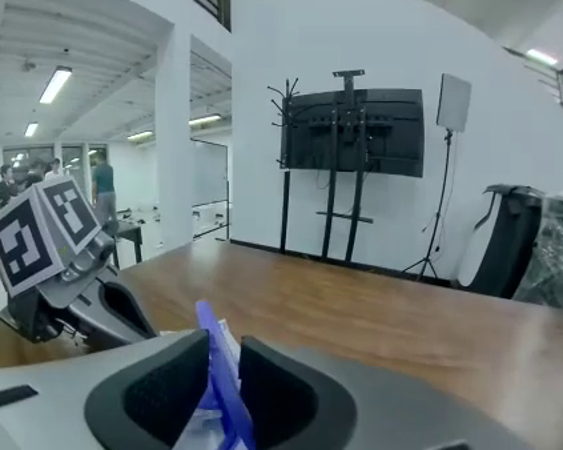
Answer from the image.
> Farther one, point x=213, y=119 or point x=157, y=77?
point x=213, y=119
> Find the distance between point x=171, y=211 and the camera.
Point x=171, y=211 sits about 1.55 m away.
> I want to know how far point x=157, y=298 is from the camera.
I'd estimate 0.27 m.
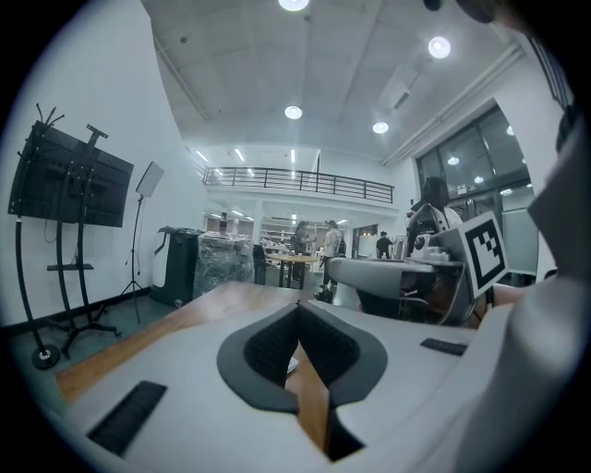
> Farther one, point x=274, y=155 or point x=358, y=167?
point x=274, y=155
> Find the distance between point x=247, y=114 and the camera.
Point x=247, y=114 sits about 3.83 m away.
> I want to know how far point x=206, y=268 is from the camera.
I'd estimate 1.24 m.
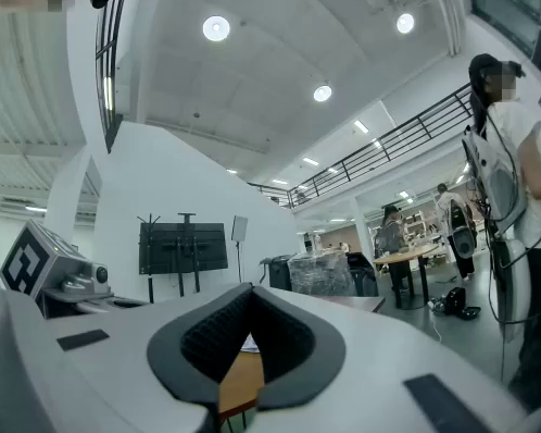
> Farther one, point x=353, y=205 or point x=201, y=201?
point x=353, y=205
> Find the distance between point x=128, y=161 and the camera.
Point x=128, y=161 sits about 1.96 m away.
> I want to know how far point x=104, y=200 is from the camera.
I'd estimate 1.65 m.
